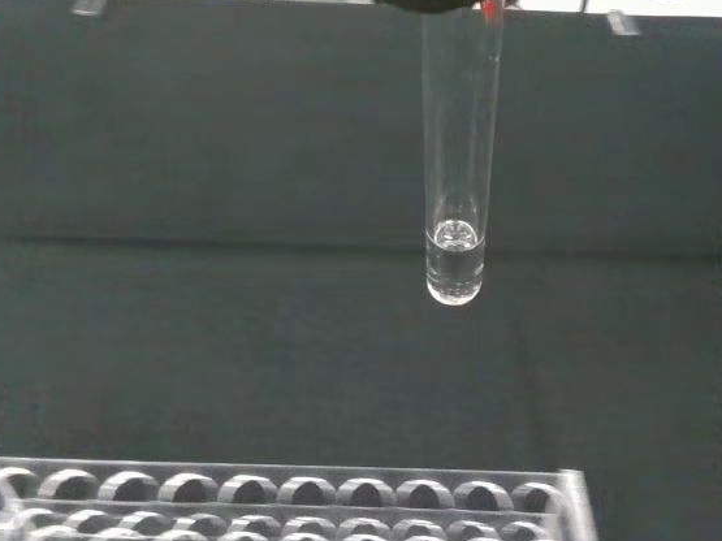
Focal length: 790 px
Quick one: depth of pixel <200, 60>?
a) 67.3 cm
b) 129.5 cm
-> a)
Identify whichever of pixel <43, 238> and pixel <393, 109> lies farther from the camera.
a) pixel <393, 109>
b) pixel <43, 238>
-> a)
distance camera pixel <185, 125>
a) 60.9 cm
b) 42.4 cm
-> a)
Is pixel <85, 496> less than 10 cm away from where the picture was taken?
a) Yes
b) No
-> b)
How far off is pixel <344, 167> from whoever took this picture?
a) 58.4 cm
b) 97.2 cm
c) 35.1 cm
d) 161.7 cm
-> a)
If I'm looking through this camera, how far away is pixel <85, 142>?
a) 104.4 cm
b) 59.0 cm
c) 33.4 cm
-> b)
